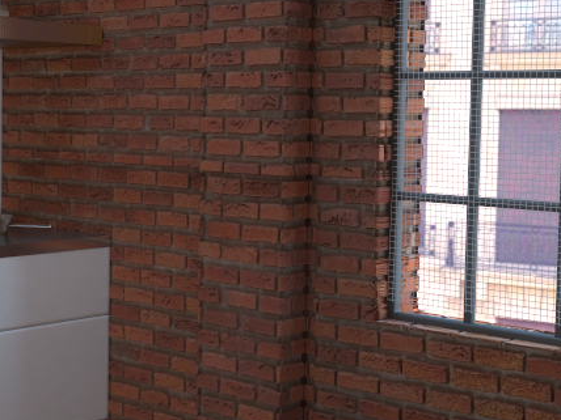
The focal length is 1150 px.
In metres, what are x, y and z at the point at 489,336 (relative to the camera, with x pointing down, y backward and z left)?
(0.39, -3.64, -0.64)

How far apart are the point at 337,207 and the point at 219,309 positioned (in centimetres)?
57

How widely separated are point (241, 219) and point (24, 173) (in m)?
1.37

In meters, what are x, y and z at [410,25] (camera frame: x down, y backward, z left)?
(-0.60, -3.76, -0.42)

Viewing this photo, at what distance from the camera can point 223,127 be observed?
4.04m

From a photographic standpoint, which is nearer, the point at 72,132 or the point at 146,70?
the point at 146,70

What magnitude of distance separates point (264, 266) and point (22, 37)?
1.28 m

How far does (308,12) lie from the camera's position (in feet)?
12.8

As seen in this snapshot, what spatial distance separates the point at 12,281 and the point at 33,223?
717mm

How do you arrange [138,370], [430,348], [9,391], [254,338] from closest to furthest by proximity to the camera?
[430,348] < [254,338] < [9,391] < [138,370]

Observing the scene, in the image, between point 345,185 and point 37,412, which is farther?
point 37,412

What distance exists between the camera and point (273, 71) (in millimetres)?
3894

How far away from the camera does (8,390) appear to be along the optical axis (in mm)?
4269

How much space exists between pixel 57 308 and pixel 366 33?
162cm

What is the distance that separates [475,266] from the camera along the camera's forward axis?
3715 mm

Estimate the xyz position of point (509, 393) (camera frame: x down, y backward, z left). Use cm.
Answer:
(55, -356, -68)

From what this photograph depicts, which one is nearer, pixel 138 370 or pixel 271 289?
pixel 271 289

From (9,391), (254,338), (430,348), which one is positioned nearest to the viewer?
(430,348)

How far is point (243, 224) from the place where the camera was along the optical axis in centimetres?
401

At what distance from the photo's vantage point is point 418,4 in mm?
3939

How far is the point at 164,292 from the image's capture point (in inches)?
176

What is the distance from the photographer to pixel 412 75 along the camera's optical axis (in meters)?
3.80

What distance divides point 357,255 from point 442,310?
12.0 feet
